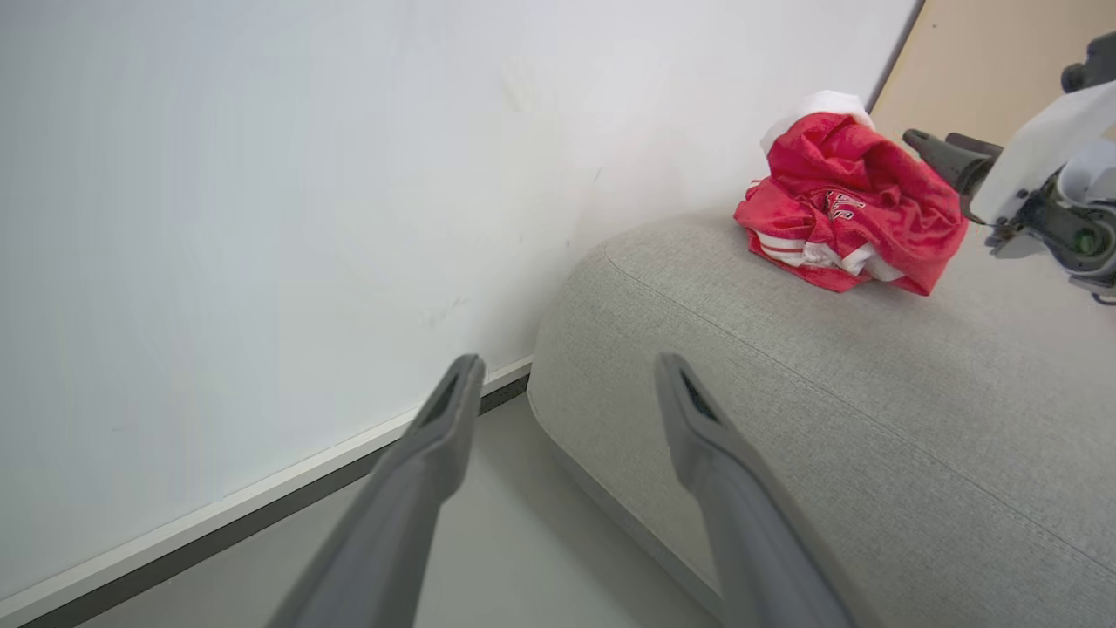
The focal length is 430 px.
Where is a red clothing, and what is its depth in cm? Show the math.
Pixel: (851, 206)
Edges: (763, 151), (953, 256)
Apparent size = sqrt((953 - 763)**2 + (256 - 151)**2) = 217 px
Actual size ~ 18.9 cm
Depth = focal length * actual size / apparent size = 430 * 18.9 / 217 = 37.5 cm
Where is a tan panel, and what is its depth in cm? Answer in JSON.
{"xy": [984, 70], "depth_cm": 88.6}
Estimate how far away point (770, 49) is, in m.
0.70
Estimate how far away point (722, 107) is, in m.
0.70
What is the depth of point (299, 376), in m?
0.41
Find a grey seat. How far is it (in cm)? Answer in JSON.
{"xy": [828, 392], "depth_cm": 30.6}
